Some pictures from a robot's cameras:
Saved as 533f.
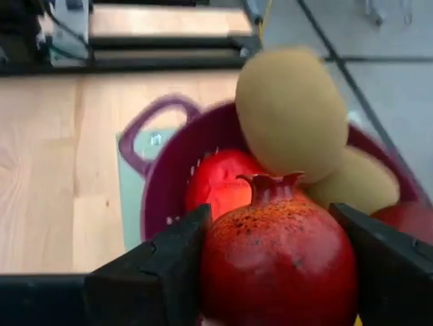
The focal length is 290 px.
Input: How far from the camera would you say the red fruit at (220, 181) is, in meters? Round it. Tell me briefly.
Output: I'd say 0.17 meters.
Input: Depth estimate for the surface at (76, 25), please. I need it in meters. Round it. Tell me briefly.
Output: Roughly 0.51 meters.
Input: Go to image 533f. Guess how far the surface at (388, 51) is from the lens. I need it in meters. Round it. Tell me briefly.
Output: Looks like 2.17 meters.
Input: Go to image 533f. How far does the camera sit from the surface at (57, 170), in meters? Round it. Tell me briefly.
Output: 0.39 meters from the camera.
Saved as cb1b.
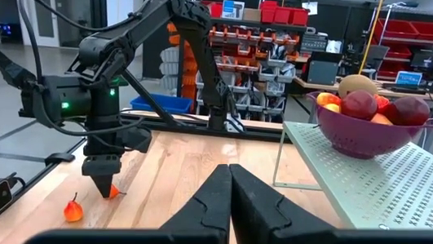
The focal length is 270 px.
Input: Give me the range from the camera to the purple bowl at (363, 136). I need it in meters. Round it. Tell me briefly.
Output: The depth is 0.37 meters.
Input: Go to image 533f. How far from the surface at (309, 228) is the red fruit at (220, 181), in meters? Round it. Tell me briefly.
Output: Somewhere around 0.09 meters.
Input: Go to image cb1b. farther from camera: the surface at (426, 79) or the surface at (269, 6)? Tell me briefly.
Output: The surface at (426, 79), by depth.
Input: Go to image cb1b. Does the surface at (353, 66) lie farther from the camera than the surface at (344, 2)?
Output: No.
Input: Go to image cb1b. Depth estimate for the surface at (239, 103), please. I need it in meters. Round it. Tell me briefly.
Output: 2.68 meters or so.
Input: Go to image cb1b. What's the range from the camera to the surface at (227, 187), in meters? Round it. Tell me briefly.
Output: I'd estimate 0.08 meters.
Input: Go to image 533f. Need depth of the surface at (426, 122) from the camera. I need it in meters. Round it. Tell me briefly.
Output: The surface at (426, 122) sits about 1.81 meters away.
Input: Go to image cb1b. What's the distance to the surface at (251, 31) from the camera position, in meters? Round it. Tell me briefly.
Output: Close to 2.51 meters.
